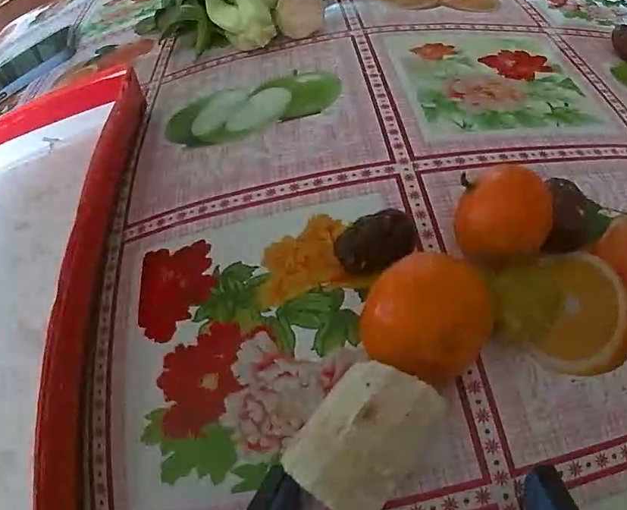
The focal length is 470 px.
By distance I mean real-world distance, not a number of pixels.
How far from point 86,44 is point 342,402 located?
0.386 meters

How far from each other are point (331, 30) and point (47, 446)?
25.2 centimetres

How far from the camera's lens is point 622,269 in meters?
0.141

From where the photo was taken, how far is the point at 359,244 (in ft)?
0.473

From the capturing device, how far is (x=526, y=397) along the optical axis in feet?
0.395

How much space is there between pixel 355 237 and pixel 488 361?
0.183 feet

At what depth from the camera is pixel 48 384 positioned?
11.6 cm

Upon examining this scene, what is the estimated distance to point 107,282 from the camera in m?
0.172

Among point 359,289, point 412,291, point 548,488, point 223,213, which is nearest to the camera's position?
point 548,488

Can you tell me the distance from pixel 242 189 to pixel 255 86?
76 mm

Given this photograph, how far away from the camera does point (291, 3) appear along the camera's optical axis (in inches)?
9.50

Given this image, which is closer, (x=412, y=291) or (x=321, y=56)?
(x=412, y=291)

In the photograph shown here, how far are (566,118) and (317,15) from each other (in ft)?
0.486

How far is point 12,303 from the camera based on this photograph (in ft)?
0.574

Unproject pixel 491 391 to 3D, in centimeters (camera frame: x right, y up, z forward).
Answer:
(5.1, -3.9, 12.3)

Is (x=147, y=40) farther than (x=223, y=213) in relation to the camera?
Yes

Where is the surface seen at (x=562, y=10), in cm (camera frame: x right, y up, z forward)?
(16.2, 18.8, 26.9)

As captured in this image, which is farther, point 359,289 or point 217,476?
point 359,289

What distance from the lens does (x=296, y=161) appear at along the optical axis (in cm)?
19.1

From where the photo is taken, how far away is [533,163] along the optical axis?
0.175 metres

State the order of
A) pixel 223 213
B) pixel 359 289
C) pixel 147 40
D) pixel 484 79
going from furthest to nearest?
pixel 147 40 > pixel 484 79 > pixel 223 213 > pixel 359 289

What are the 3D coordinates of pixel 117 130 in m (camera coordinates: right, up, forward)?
(-0.087, 0.057, 0.189)

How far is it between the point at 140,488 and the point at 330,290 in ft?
0.287
